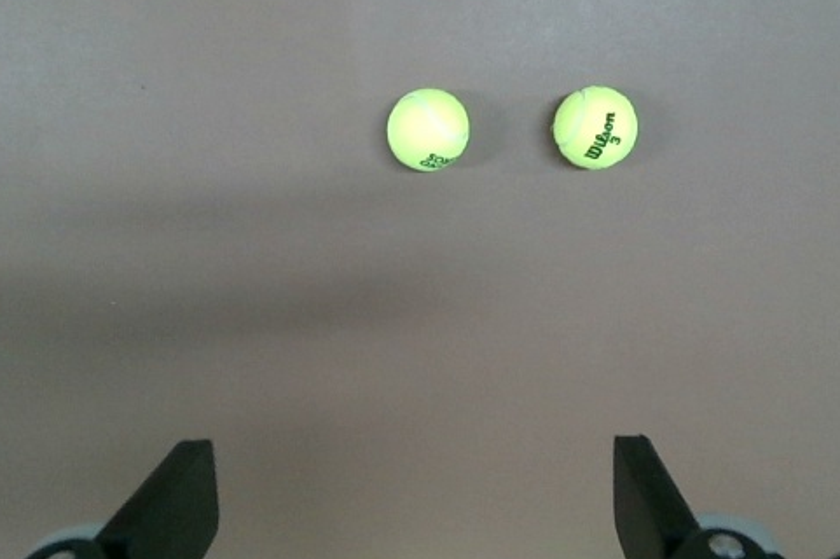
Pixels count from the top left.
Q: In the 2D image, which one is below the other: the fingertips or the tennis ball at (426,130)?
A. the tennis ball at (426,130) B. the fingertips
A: B. the fingertips
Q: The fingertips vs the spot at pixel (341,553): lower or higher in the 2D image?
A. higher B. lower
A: A. higher
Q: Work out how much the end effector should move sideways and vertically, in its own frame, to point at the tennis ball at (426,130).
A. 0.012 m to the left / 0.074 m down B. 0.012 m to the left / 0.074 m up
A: B. 0.012 m to the left / 0.074 m up
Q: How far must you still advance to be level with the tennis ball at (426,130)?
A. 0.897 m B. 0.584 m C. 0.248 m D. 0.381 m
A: D. 0.381 m
